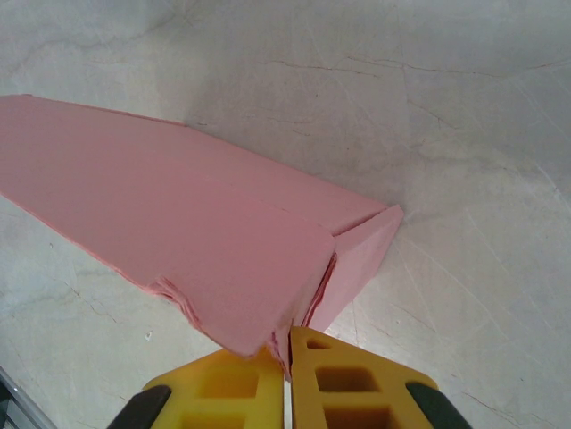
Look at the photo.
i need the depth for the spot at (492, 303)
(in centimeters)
Roughly 16.4 centimeters from the viewpoint.
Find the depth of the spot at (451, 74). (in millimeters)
It's roughly 163 millimeters from the lens.
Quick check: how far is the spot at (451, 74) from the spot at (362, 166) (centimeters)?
Roughly 5.9 centimeters.
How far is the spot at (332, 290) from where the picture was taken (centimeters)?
Its depth is about 11.6 centimeters.
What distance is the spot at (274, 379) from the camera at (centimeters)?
It's roughly 6.5 centimeters from the lens.
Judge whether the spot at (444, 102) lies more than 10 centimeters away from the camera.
Yep.
